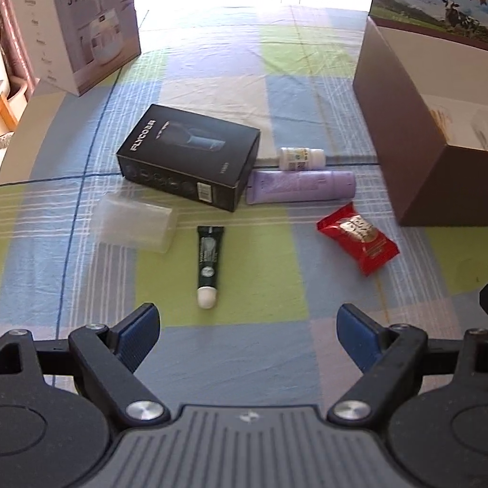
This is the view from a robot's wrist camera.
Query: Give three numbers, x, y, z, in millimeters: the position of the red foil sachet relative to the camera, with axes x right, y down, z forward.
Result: (96, 12, 303)
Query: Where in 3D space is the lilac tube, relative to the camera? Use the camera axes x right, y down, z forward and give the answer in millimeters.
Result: (51, -38, 346)
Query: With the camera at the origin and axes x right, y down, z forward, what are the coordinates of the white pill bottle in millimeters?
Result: (54, -69, 363)
